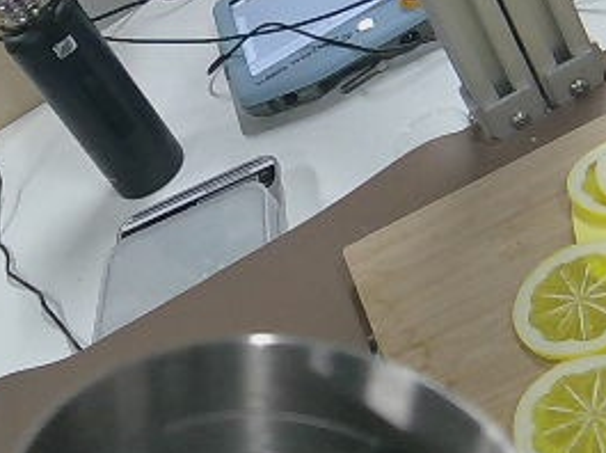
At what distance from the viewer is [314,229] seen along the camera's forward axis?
0.597 m

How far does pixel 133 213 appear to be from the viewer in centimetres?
91.1

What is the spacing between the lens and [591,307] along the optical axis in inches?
17.30

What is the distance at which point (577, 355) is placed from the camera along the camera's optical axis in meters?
0.428

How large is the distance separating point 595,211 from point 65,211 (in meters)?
0.606

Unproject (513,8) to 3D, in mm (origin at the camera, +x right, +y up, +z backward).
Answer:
(101, 106, -532)

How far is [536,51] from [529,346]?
172 millimetres

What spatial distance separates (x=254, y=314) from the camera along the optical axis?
568 mm

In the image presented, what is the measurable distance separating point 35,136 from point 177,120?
0.211 m

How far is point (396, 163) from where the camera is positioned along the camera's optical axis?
0.596 metres

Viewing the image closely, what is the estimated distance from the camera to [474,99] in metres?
0.561

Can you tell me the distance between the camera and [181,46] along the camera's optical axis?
1097 mm

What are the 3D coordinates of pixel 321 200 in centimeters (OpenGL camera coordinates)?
(1.3, 2.0, -79.8)

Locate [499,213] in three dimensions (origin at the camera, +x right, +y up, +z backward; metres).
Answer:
(0.090, 0.006, -0.514)

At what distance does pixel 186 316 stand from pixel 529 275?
0.674 feet

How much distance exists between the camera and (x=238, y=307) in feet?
1.904
